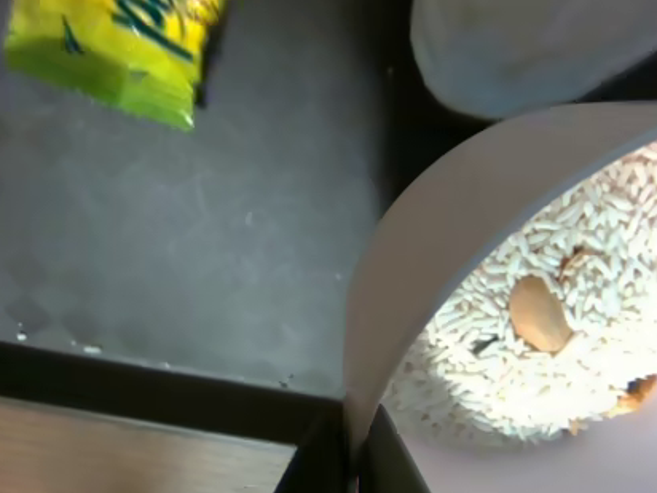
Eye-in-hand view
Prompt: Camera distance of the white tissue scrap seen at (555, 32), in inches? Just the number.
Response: 4.6

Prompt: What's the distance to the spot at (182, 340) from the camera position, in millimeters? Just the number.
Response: 175

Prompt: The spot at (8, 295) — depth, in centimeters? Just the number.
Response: 16.8

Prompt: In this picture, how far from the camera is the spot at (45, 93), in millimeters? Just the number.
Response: 141

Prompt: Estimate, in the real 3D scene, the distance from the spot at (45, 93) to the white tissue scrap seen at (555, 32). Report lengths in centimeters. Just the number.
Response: 13.0

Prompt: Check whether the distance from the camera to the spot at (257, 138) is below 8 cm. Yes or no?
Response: no

